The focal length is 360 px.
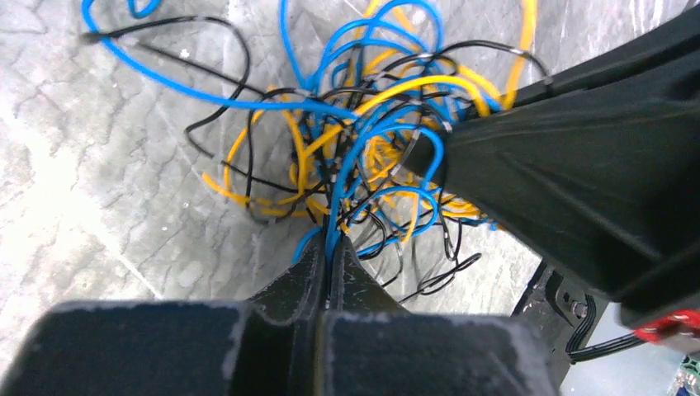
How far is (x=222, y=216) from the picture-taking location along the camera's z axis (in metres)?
0.13

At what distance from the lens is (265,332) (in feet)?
0.13

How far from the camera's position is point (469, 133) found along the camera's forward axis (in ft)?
0.36

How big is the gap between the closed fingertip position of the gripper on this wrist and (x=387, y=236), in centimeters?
3.1

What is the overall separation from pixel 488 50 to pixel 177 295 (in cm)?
18.4

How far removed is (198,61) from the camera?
115mm

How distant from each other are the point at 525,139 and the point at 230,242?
10.5cm

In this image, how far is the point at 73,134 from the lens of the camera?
102 millimetres

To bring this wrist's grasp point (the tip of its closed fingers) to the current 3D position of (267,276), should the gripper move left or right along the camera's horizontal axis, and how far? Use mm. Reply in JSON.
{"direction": "left", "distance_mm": 27}

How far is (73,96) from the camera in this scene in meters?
0.10

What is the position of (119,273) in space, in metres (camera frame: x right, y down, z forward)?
(-0.075, 0.024, 0.115)

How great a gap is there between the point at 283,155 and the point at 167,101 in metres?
0.04

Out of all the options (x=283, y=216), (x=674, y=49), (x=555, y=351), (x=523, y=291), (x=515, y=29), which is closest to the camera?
(x=674, y=49)

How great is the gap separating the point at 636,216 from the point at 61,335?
0.12m

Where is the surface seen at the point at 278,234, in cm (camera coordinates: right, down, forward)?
(-2.8, 1.4, 14.3)

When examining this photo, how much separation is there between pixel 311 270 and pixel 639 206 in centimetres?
9.1

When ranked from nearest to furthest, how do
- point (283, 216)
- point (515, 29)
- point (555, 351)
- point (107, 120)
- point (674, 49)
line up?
point (674, 49), point (107, 120), point (283, 216), point (515, 29), point (555, 351)

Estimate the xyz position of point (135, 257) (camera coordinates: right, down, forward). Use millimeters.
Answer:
(-71, 19, 117)

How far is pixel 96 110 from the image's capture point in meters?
0.10

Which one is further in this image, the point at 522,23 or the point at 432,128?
the point at 522,23

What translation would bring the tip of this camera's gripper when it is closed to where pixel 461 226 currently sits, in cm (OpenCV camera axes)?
(7.0, -0.3, 5.2)

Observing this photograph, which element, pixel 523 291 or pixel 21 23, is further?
pixel 523 291

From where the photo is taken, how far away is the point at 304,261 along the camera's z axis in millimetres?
110

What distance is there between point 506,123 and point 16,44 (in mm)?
133

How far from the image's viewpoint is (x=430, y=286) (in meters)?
0.20

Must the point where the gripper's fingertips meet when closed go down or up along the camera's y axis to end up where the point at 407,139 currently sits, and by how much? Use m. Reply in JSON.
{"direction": "up", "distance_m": 0.038}

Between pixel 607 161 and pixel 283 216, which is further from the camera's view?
pixel 283 216
